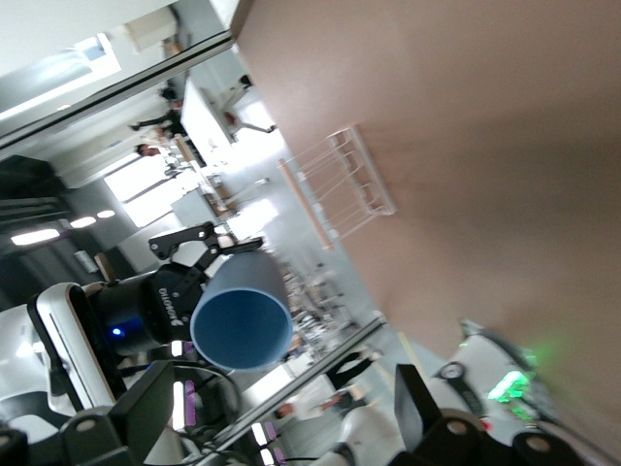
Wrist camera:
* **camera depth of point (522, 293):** 66.6 centimetres.
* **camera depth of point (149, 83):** 112.1 centimetres.
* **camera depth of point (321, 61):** 80.3 centimetres.
